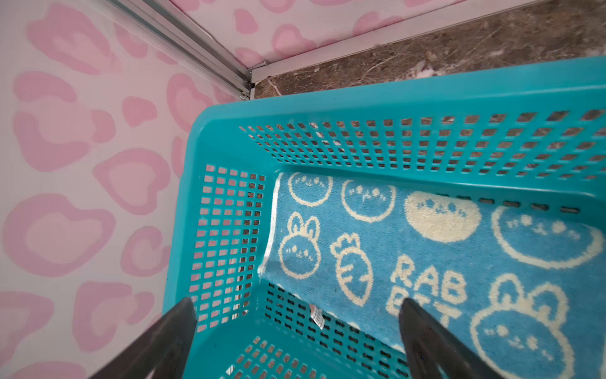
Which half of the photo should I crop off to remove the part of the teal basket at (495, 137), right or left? Right.
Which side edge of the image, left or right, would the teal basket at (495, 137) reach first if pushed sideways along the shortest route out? Right.
